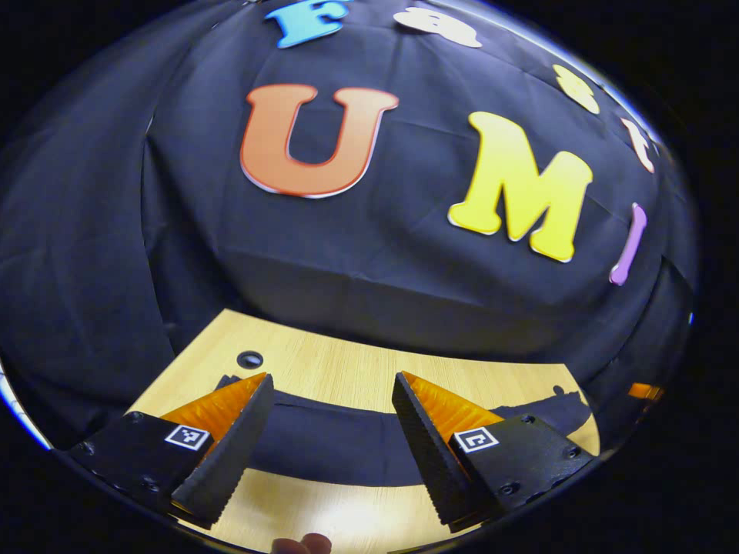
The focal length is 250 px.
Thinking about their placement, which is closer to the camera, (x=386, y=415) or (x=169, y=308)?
(x=386, y=415)

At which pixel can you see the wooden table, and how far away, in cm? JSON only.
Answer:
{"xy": [342, 368], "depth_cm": 44.6}

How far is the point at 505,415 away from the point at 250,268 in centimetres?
65.4

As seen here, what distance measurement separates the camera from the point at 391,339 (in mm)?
546

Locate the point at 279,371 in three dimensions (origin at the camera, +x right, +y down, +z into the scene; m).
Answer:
(-0.158, 0.194, 0.393)

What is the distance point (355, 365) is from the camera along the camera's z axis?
462mm

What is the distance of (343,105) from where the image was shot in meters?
0.366

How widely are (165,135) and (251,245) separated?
40.1cm

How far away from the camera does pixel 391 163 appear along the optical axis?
0.408 m

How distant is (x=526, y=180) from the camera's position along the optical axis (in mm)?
385

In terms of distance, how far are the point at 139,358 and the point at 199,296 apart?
0.310 meters

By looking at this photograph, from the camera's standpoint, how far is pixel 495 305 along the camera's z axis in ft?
1.622

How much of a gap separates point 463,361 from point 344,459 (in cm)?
40.7

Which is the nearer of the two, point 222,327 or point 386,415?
point 386,415

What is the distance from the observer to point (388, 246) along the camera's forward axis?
0.460m

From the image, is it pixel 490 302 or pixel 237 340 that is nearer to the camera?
pixel 237 340

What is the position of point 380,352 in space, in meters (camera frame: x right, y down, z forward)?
(0.028, 0.188, 0.522)

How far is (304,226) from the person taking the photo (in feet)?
1.482
